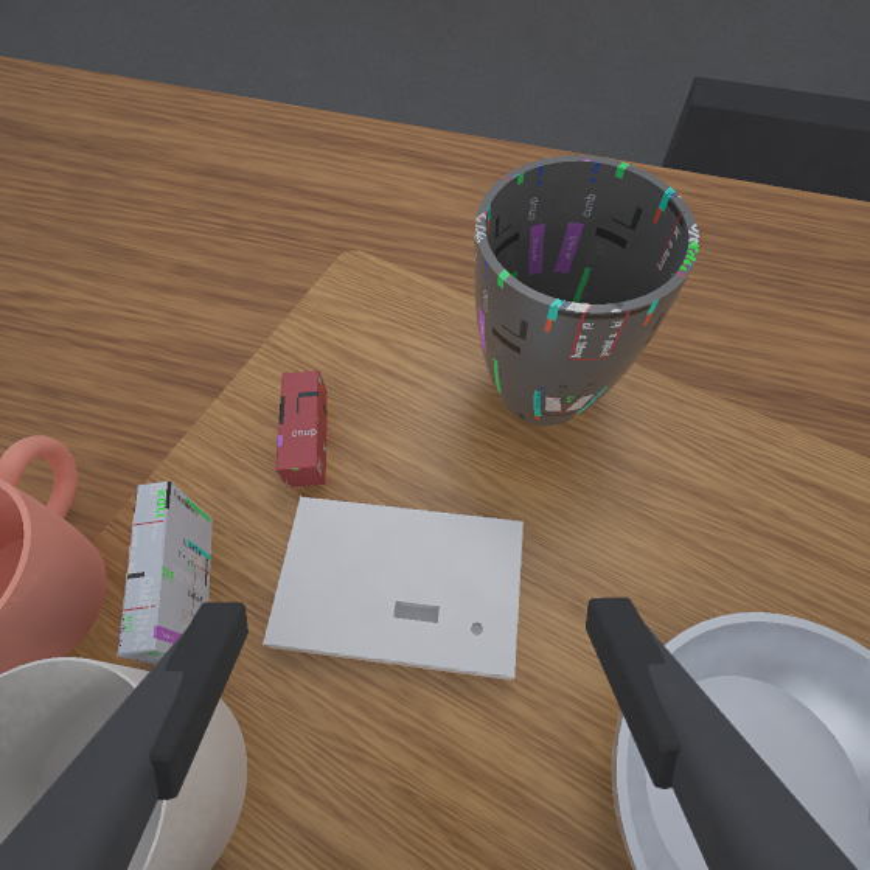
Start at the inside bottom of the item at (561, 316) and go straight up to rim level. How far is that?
Around 10.9 centimeters

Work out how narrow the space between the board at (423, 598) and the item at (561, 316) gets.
Around 5.6 centimeters

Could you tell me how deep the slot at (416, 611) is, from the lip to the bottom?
Around 0.9 centimeters

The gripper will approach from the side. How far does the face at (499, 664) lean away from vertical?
Around 90°

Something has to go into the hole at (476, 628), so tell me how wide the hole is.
Around 0.5 centimeters

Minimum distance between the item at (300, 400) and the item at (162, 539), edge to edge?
Around 4.1 centimeters

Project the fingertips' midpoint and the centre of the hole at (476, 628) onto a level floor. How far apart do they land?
Around 2.7 centimeters

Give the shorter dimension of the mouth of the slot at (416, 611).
Around 0.7 centimeters

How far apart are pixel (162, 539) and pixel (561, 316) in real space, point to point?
Around 18.5 centimeters

